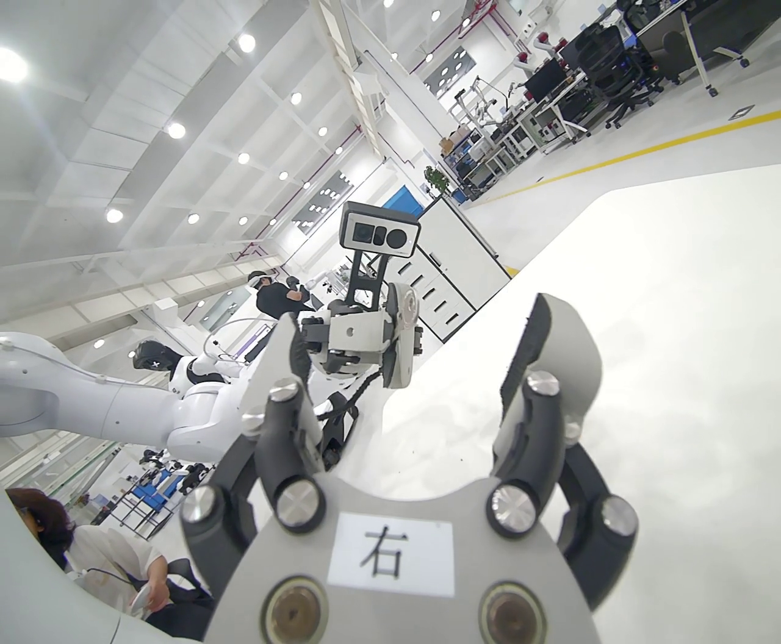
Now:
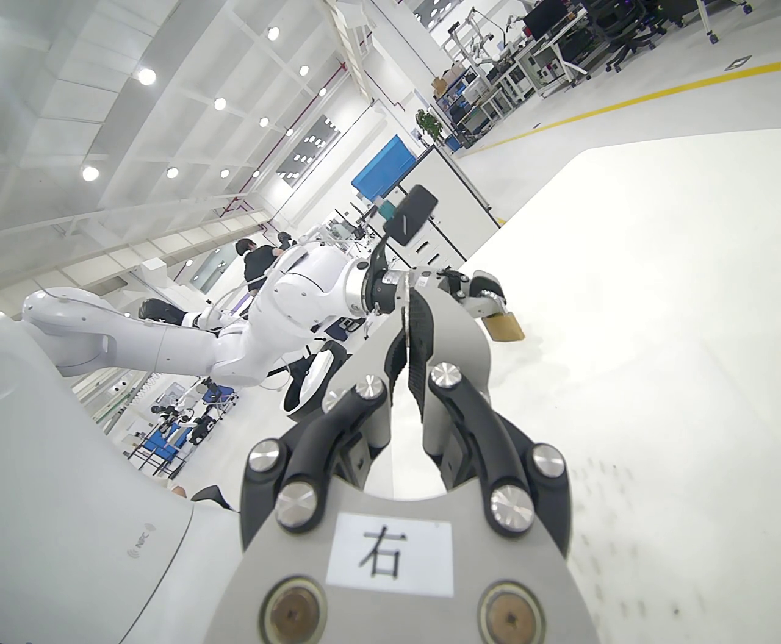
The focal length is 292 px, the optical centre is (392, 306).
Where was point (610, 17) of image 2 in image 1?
[608, 78]
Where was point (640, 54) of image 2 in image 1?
[639, 111]
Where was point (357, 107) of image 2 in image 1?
[370, 164]
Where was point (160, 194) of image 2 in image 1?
[180, 238]
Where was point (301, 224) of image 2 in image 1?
[312, 269]
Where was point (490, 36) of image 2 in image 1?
[494, 101]
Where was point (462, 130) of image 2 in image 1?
[468, 184]
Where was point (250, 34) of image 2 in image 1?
[275, 98]
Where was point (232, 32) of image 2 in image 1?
[257, 95]
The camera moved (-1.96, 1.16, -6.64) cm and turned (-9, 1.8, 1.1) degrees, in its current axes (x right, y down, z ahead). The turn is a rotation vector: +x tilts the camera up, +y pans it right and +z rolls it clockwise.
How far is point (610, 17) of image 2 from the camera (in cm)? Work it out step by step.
In image 1: (608, 78)
Lens distortion: too large to triangulate
Depth ≈ 289.1 cm
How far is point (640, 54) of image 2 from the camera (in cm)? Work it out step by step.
In image 1: (639, 111)
Lens distortion: too large to triangulate
Depth ≈ 277.7 cm
